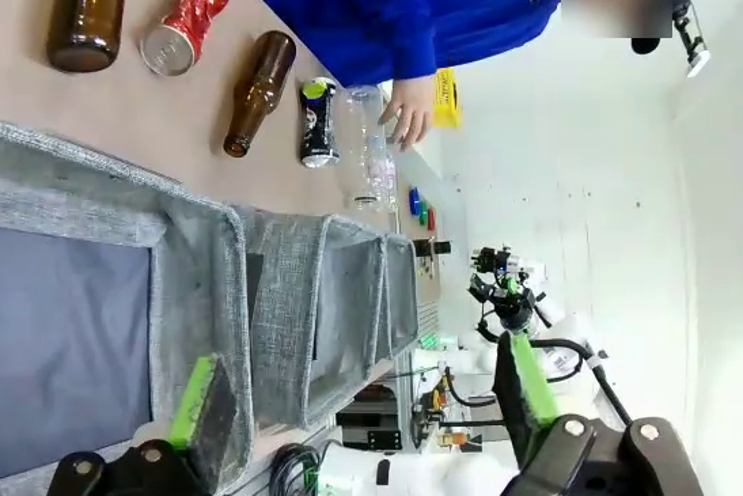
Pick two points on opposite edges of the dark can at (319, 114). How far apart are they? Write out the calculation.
Real size ≈ 13.3 cm
Opposite edges: (319, 78), (319, 166)
Size in pixels = 166 - 78 = 88 px
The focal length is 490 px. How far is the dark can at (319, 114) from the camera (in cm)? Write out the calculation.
Depth = focal length * real size / size in pixels = 490 * 13.3 / 88 = 74.1 cm
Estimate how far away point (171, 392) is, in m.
0.394
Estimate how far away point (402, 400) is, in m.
1.916
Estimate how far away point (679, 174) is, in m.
2.625
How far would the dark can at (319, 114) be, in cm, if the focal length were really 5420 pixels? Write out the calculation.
Depth = focal length * real size / size in pixels = 5420 * 13.3 / 88 = 819.2 cm
